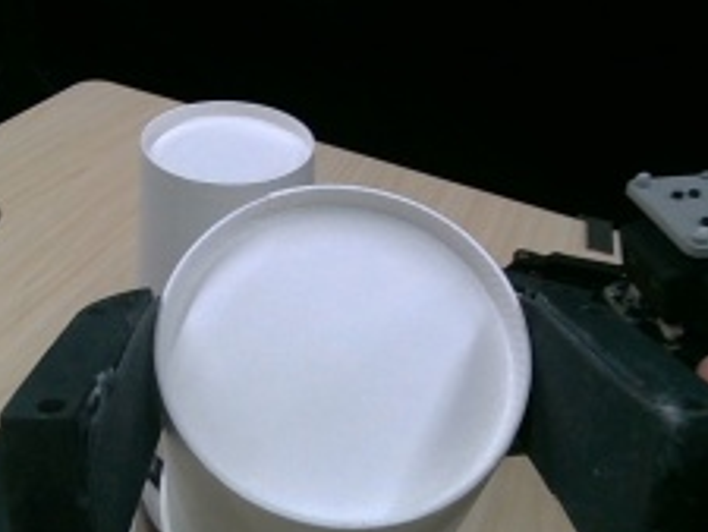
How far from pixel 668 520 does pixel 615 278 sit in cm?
28.2

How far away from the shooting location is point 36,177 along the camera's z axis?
532 mm

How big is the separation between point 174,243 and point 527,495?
247mm

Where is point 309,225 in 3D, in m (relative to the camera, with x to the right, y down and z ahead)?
(-0.007, -0.006, 0.103)

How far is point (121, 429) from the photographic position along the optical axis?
76mm

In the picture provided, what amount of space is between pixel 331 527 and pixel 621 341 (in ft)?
0.14

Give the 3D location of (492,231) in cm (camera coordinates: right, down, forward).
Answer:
(10.5, -2.6, 54.6)

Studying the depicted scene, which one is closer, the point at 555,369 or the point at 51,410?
the point at 51,410

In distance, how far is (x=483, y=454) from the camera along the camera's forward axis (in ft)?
0.29

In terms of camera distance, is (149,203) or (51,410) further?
(149,203)

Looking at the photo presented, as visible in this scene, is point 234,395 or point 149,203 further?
point 149,203

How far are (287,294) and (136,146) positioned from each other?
53.8 centimetres

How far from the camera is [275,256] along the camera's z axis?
0.326 ft

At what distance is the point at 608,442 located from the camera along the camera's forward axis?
8.0 cm

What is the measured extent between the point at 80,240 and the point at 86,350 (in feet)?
1.42

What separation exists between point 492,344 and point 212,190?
0.12 metres

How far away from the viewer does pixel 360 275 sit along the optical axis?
9.9 cm

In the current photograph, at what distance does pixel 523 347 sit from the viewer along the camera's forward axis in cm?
9.4

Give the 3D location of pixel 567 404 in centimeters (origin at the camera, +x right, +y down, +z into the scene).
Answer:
(2.7, 1.8, 8.9)

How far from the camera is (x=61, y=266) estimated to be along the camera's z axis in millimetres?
451

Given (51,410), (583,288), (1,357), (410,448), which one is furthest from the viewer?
(1,357)

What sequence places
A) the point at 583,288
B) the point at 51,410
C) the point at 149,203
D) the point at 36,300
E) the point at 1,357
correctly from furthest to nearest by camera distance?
the point at 36,300 → the point at 1,357 → the point at 583,288 → the point at 149,203 → the point at 51,410

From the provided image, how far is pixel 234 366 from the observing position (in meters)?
0.09
